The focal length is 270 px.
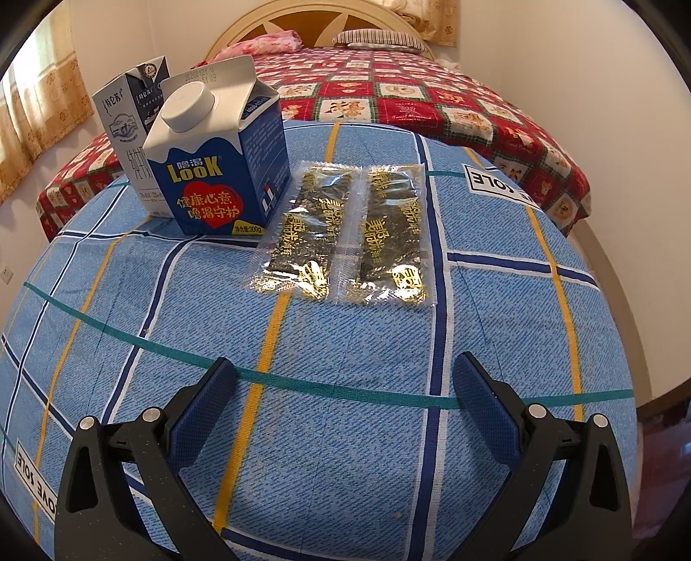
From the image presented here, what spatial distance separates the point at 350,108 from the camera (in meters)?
0.337

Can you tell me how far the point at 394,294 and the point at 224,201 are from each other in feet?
0.374

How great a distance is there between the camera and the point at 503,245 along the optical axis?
14.0 cm

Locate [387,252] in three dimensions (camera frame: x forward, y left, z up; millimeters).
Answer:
(143, -25, 17)

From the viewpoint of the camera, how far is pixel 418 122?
318mm

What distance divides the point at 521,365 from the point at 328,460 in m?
0.094

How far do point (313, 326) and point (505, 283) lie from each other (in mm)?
104

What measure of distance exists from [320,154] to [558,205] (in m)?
0.483

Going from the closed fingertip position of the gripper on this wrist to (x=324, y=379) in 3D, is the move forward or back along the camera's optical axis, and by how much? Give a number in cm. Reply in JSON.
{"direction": "back", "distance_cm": 2.2}

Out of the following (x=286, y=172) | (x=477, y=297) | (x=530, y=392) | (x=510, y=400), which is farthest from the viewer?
(x=286, y=172)

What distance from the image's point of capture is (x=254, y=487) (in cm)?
7.9

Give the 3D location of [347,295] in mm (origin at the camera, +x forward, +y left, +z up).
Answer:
(130, -3, -6)

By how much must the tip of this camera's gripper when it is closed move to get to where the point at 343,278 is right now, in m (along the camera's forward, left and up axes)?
(0.007, 0.000, 0.039)

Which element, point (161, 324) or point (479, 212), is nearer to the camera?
point (161, 324)

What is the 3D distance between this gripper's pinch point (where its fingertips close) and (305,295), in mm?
36

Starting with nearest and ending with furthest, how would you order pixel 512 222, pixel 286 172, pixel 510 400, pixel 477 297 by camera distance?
pixel 510 400 < pixel 477 297 < pixel 512 222 < pixel 286 172

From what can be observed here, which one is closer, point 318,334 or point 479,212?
point 318,334

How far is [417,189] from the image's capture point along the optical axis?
0.558 ft

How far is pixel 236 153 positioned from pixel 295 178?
0.233ft

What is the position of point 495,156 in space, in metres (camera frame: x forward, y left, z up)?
(0.334, -0.241, 0.200)

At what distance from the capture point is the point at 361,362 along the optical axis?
0.110m

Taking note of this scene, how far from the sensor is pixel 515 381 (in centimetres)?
9.6

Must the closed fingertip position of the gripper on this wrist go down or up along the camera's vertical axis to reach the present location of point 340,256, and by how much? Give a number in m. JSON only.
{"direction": "up", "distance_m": 0.051}

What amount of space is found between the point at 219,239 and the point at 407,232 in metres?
0.119

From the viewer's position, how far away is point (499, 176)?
20.5cm

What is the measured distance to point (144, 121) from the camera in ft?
0.367

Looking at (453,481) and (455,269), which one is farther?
(455,269)
